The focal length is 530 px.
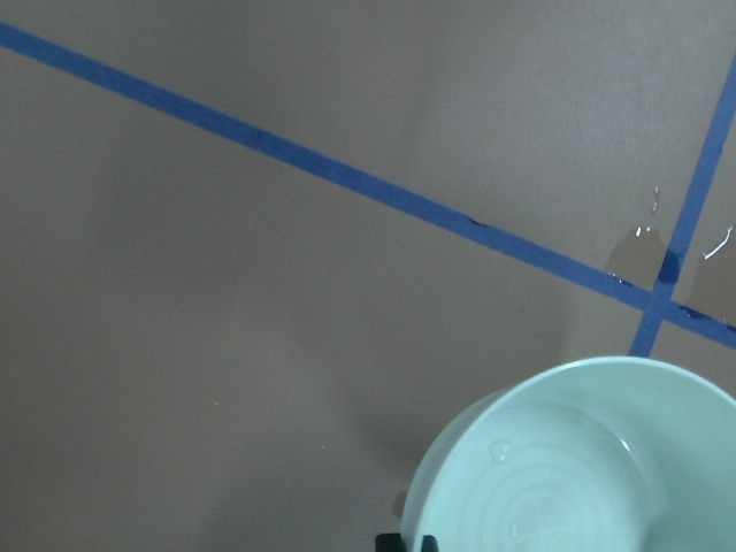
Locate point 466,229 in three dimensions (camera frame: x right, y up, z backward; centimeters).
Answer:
(4.2, 2.1, -22.9)

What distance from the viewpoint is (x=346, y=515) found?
0.22 meters

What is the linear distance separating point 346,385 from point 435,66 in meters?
0.14

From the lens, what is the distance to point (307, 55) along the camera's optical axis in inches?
8.77

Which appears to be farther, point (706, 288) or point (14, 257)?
point (706, 288)

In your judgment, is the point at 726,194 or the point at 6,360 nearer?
the point at 6,360

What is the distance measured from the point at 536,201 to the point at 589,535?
13.6 cm

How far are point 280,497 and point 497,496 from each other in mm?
87

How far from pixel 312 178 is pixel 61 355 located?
0.12 m

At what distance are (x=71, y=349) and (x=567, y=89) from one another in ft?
0.77

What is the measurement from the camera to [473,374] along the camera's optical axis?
229 millimetres

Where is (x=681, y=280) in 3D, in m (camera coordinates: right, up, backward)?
(0.141, -0.001, -0.240)

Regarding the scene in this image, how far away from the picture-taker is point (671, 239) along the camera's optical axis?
0.788 ft

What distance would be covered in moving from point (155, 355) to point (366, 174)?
11.4 centimetres

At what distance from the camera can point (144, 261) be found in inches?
8.48

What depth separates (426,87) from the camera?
0.23 meters

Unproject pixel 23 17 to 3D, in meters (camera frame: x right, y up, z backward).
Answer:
(-0.138, 0.104, -0.212)

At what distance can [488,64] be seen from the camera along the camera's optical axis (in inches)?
9.11

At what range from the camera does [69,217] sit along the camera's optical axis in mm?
213

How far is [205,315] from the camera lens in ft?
0.71

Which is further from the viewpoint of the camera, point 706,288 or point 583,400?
point 706,288
